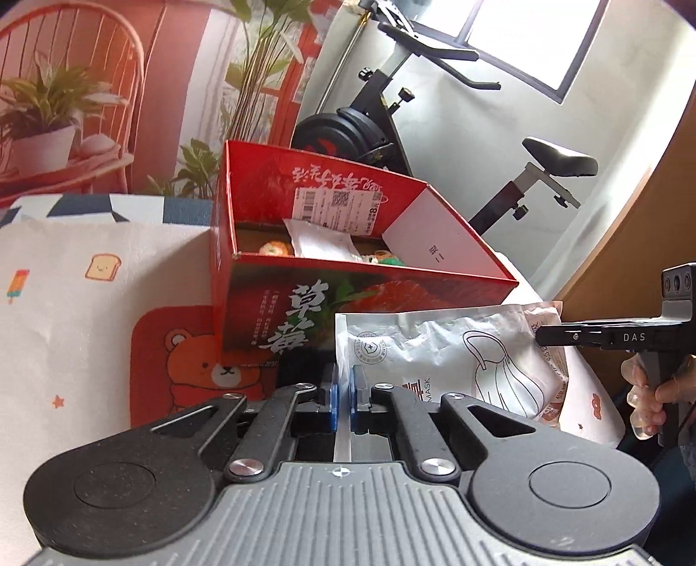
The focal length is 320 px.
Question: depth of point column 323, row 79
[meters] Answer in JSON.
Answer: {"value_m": 1.224}

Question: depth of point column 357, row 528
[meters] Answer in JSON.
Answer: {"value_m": 0.044}

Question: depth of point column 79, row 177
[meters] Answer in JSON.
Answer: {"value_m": 0.475}

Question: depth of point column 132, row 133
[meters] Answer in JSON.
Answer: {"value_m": 0.527}

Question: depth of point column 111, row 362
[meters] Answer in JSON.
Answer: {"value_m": 0.231}

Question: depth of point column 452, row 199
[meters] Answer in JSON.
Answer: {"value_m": 1.218}

